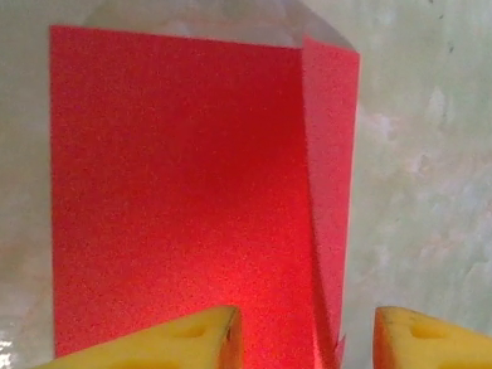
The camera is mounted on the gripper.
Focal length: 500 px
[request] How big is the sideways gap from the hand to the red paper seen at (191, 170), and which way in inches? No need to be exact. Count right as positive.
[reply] -1
